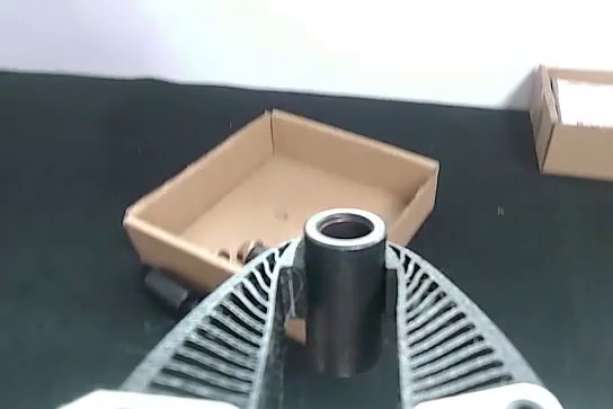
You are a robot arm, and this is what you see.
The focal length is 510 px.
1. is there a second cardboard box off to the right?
yes, part of one is visible at the right edge.
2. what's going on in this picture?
a gripper with ribbed fingers is holding a dark hollow cylinder in front of an open cardboard box on a black surface.
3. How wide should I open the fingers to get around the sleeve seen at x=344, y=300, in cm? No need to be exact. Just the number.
2
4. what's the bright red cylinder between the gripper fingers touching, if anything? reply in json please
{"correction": "the cylinder between the fingers is black with a silvery rim, not bright red", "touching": "the gripper fingers"}
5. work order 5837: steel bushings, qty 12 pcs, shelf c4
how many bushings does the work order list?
12 pcs
